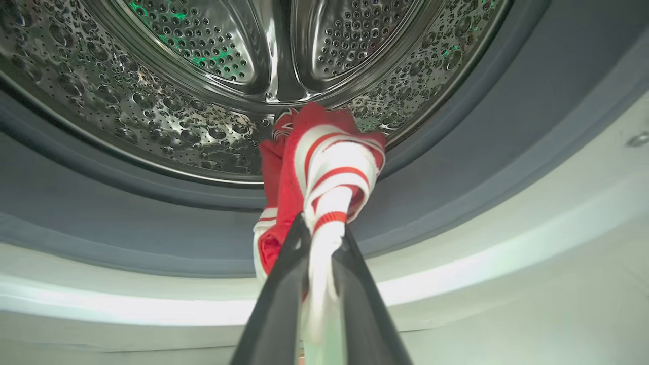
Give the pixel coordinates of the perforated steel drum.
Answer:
[203, 101]

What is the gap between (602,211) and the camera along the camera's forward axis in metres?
0.134

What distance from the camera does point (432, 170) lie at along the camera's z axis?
0.523ft

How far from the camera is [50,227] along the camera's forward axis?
0.412 feet

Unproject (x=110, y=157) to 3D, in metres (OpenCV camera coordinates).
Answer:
(-0.160, -0.029, 0.178)

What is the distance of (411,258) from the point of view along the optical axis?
0.194 meters

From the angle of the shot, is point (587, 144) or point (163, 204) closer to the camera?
point (587, 144)

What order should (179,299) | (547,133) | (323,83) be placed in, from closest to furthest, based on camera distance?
(547,133) < (179,299) < (323,83)

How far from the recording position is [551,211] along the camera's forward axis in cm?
14.7

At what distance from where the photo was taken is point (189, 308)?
0.216 meters

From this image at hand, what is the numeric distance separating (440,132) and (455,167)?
33 mm

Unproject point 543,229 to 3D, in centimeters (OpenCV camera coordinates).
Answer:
(13.9, 2.1, 15.4)

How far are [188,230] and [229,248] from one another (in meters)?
0.032

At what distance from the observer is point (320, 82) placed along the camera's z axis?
0.421 meters

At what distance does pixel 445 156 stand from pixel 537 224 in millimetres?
74

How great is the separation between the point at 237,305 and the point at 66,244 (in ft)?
0.446

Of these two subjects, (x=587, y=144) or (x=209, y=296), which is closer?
(x=587, y=144)

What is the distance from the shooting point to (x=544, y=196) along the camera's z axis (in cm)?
14.3
